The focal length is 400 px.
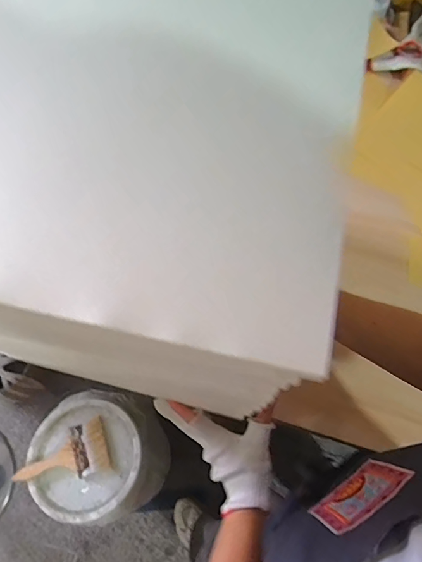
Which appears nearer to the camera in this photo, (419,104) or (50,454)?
(419,104)

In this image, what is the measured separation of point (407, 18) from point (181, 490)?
140.4 cm

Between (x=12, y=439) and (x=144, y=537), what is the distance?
53.9 cm

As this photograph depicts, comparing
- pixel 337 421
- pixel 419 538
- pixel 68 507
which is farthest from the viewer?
pixel 68 507

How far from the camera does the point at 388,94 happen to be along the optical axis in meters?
0.815

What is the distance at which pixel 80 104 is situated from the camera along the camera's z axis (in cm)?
30.0

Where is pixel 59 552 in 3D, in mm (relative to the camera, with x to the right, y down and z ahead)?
(-444, 796, 1227)

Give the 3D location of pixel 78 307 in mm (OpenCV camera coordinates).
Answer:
(-62, 12, 193)

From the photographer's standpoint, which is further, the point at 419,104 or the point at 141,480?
the point at 141,480

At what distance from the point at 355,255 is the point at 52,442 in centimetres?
75.6

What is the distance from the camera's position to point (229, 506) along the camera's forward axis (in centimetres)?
47.7

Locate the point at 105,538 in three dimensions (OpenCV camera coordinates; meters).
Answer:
(-0.310, 0.766, 1.234)

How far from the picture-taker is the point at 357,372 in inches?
23.53

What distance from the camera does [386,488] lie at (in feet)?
1.090

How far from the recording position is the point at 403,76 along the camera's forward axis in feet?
2.627

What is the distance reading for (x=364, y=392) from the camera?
594 mm

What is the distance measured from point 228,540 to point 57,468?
577 millimetres

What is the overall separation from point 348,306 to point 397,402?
183 mm

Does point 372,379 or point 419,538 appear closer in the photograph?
point 419,538

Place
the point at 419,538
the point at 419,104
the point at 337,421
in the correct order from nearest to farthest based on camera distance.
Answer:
1. the point at 419,538
2. the point at 337,421
3. the point at 419,104

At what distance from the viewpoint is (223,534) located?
0.452 metres

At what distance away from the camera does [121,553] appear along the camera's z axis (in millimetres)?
1223

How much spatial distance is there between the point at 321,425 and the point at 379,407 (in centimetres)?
9.0
